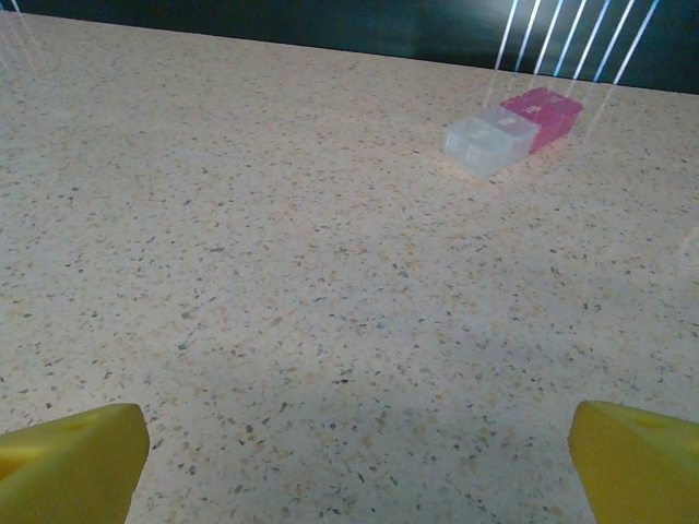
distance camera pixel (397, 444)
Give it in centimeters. The camera is separated from pixel (397, 444) by 16.7 centimeters.
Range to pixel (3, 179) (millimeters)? Pixel (3, 179) sits 265 millimeters from the camera.
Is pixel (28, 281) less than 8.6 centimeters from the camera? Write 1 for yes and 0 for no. 0
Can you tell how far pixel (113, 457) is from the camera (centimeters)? From the lens, pixel (113, 457) is about 8.2 centimeters away.
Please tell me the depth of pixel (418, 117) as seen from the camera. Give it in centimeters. Pixel (418, 117) is at a depth of 34.0 centimeters.
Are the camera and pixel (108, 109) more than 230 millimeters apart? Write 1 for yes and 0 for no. 1
